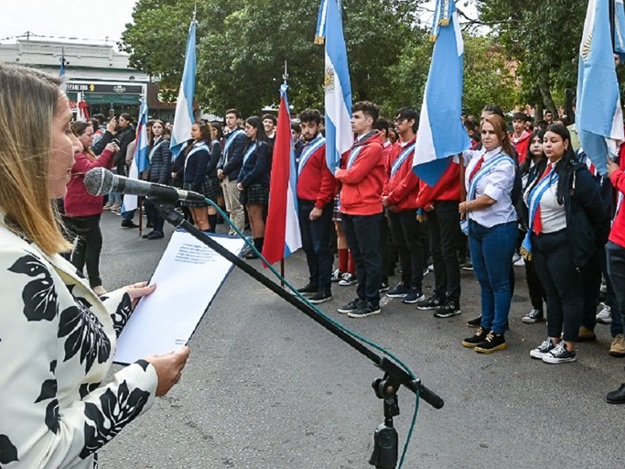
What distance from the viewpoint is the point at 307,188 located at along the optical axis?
27.6 feet

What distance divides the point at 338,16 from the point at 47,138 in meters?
6.96

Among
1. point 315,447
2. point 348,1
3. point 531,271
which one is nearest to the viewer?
point 315,447

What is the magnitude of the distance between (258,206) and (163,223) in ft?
9.29

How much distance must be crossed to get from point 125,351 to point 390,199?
601cm

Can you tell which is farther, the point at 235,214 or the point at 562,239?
the point at 235,214

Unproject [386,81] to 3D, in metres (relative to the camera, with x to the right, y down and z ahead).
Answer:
(2.49, -5.15, 25.20)

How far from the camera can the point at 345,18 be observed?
22.8 m

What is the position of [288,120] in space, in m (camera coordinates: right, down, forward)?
(-0.26, -1.26, 8.28)

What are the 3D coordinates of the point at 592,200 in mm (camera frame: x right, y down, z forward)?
(2087, -255, 5624)

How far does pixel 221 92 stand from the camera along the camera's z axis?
26.1 metres

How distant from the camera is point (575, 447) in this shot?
14.0 feet

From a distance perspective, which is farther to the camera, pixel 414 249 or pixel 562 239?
pixel 414 249

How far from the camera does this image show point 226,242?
207cm

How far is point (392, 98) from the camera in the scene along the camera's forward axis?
26613mm

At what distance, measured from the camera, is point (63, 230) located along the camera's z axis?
1886 mm

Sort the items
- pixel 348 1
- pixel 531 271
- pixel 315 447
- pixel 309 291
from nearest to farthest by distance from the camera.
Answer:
pixel 315 447 < pixel 531 271 < pixel 309 291 < pixel 348 1

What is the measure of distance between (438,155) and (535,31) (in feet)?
23.9

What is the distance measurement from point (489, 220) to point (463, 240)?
3.71m

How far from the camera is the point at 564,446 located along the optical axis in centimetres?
427

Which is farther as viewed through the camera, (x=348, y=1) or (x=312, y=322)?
(x=348, y=1)

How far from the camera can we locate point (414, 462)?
4049 mm

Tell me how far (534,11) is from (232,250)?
13.2 metres
